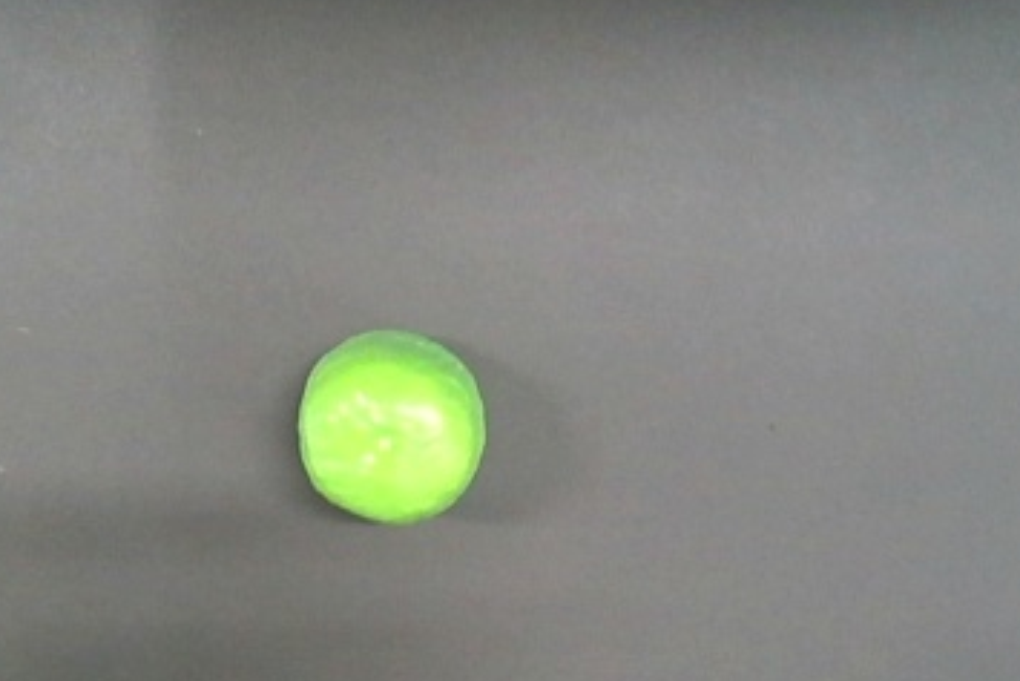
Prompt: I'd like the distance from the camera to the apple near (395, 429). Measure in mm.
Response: Approximately 405mm.

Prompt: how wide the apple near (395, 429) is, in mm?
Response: Maybe 71mm.

